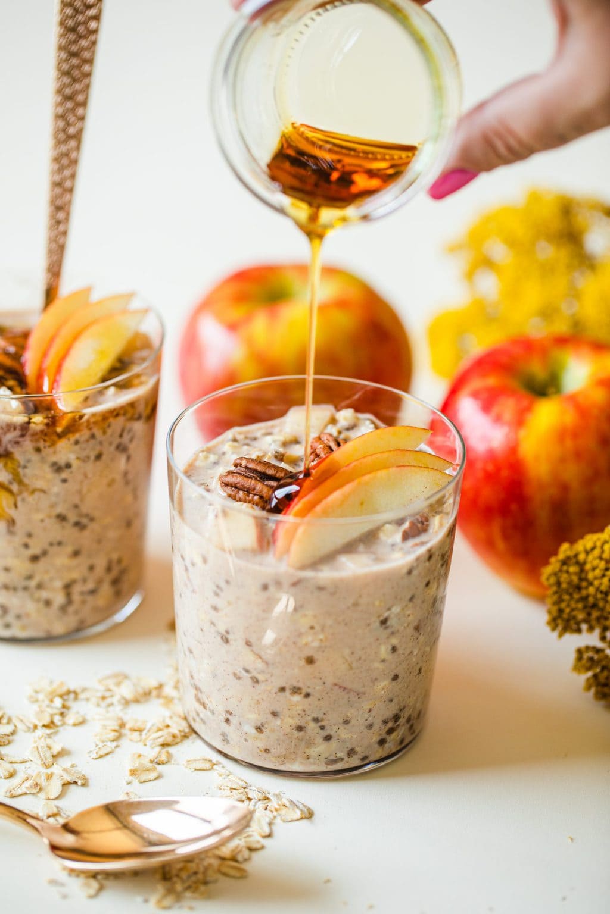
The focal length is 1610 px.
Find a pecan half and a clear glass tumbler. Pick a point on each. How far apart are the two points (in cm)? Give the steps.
Pecan half: at (252, 481), depth ≈ 45.9 cm
Clear glass tumbler: at (313, 619), depth ≈ 44.3 cm
Offset across the image ≈ 4.1 cm
Depth offset = 45.9 - 44.3 = 1.6 cm
Distance = √(offset across the image² + depth offset²) = √(4.1² + 1.6²) = 4.4 cm
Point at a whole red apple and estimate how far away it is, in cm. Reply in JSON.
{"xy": [279, 332], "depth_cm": 61.7}
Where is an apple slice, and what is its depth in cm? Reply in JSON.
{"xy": [348, 477], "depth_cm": 45.3}
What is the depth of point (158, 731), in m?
0.491
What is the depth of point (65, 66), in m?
0.515
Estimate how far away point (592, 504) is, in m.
0.546
